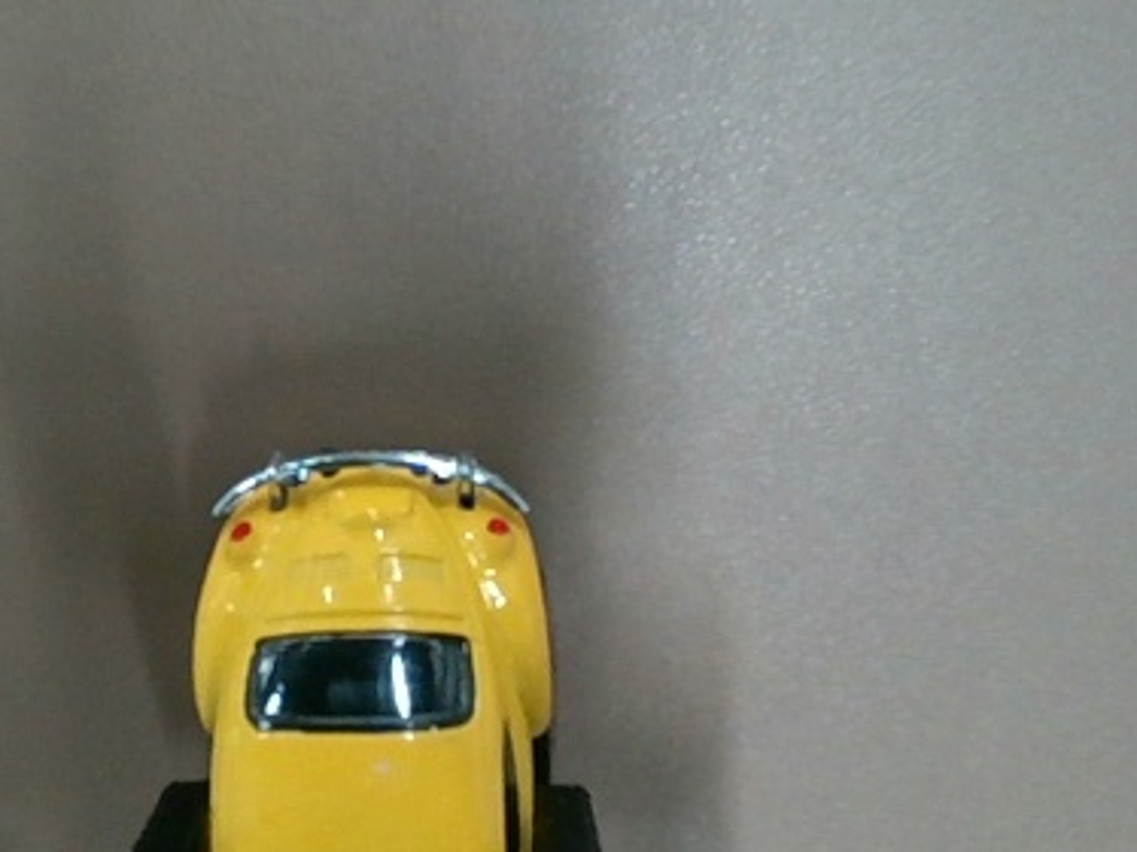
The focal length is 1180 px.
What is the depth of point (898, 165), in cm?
15.3
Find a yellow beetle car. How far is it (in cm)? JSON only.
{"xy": [372, 655], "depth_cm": 13.2}
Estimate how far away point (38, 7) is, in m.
0.15
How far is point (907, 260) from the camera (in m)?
0.15
